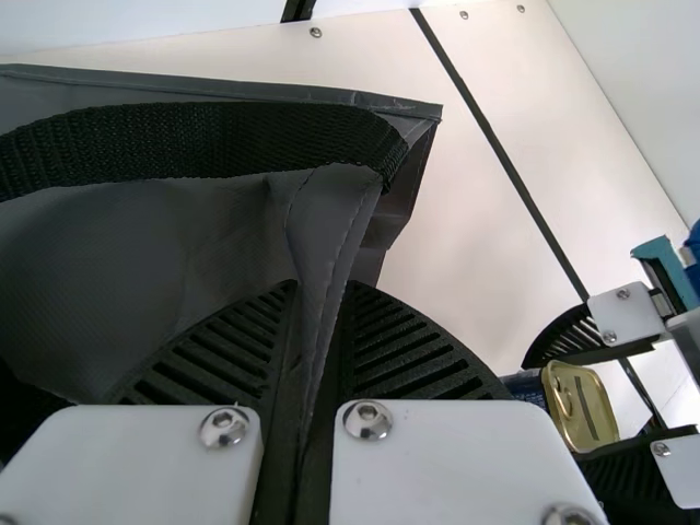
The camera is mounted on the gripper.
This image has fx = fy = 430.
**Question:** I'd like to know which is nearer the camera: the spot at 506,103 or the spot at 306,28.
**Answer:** The spot at 306,28

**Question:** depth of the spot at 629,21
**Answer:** 0.637 m

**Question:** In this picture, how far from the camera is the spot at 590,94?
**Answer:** 0.680 m

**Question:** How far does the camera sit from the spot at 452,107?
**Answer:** 0.540 m

